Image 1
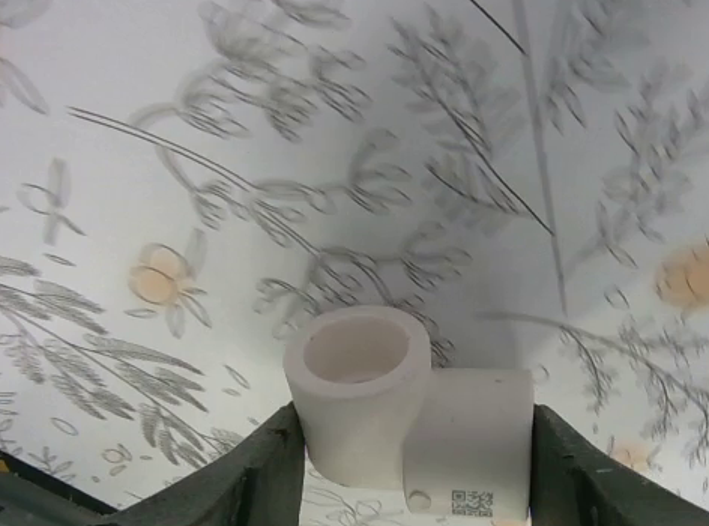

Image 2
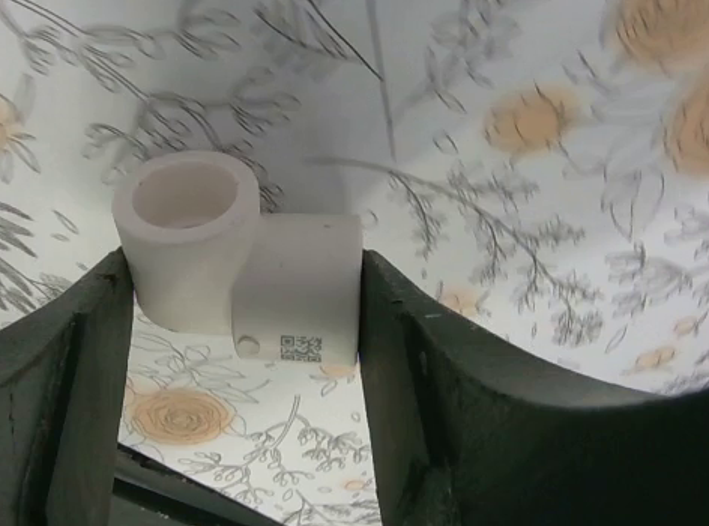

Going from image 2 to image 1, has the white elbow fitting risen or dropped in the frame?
dropped
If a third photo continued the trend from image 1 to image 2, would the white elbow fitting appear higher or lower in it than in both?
higher
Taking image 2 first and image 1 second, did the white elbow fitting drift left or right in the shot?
right
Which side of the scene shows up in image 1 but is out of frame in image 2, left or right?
left
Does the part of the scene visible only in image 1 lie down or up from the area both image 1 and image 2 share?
up
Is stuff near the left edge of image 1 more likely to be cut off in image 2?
yes
